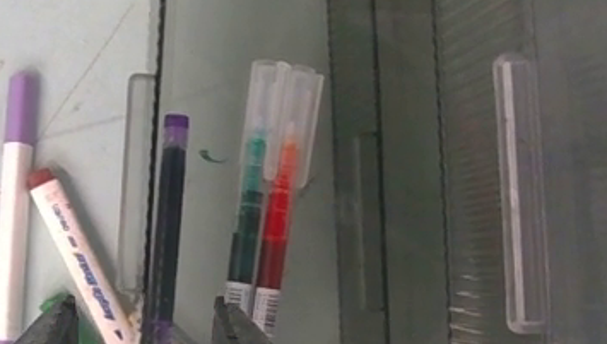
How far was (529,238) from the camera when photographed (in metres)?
0.20

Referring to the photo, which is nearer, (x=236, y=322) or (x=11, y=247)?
(x=236, y=322)

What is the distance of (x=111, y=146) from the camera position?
0.33 meters

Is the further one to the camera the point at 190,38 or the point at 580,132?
the point at 190,38

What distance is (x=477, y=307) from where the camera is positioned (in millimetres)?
222

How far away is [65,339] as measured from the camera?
0.378 ft

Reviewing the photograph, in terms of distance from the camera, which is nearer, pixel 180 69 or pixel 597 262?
pixel 597 262

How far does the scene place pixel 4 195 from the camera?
30.2cm

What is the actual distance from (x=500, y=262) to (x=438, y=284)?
0.05m

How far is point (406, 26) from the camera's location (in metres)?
0.29

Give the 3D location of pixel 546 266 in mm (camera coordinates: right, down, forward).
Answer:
(58, 24, 196)

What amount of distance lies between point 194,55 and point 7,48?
0.09 metres

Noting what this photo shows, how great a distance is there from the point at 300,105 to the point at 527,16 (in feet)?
0.31

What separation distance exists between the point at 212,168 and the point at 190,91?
0.04 meters

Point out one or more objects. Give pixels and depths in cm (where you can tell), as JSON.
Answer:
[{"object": "orange-red pen", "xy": [279, 214], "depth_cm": 27.7}, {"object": "dark pen", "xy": [168, 214]}]

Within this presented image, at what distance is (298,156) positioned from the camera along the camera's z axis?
0.28m

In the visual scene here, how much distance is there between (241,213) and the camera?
275mm

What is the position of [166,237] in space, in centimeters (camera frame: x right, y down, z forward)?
(-4.8, 2.3, 25.4)
